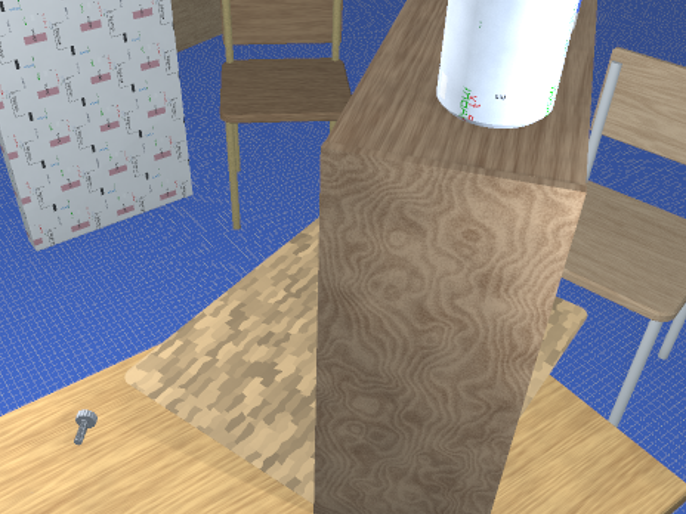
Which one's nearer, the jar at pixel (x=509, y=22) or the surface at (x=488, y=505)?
the jar at pixel (x=509, y=22)
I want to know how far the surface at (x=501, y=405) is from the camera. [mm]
623 mm
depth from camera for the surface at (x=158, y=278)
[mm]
2488 mm
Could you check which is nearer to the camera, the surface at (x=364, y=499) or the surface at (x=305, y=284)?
the surface at (x=364, y=499)
